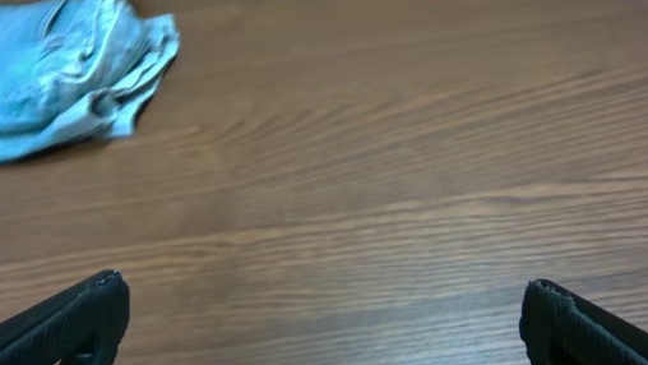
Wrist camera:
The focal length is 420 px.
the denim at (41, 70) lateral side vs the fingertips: left
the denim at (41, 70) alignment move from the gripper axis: left 0.27 metres / down 0.03 metres
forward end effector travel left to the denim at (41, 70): 0.31 metres
